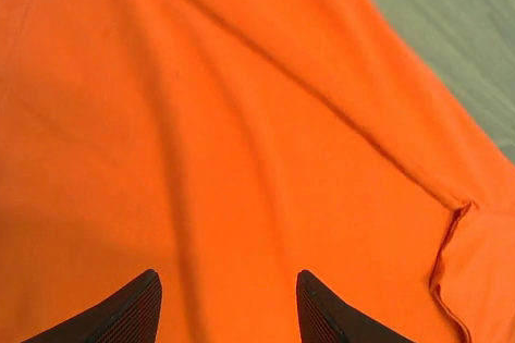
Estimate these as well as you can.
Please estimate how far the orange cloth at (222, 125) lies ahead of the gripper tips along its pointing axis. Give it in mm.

122 millimeters

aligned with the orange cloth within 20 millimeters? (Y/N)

N

